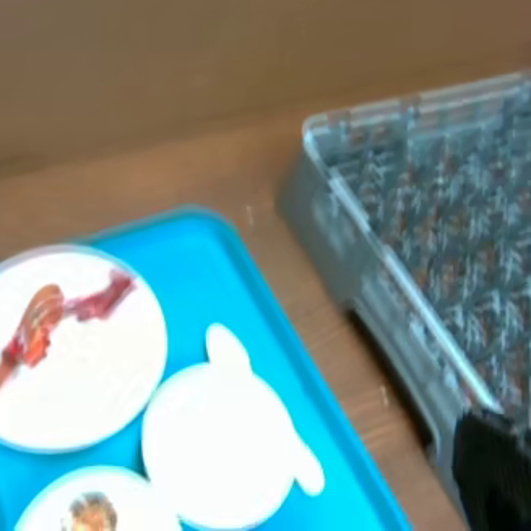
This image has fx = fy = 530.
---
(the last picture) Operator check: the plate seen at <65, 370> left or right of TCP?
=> left
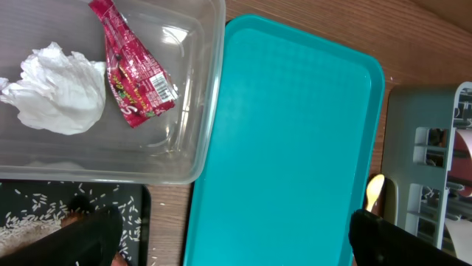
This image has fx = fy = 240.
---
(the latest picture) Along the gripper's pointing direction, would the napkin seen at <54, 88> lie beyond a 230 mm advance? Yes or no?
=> no
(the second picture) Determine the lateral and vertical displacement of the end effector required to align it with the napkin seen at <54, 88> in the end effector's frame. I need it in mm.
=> left by 182 mm and up by 9 mm
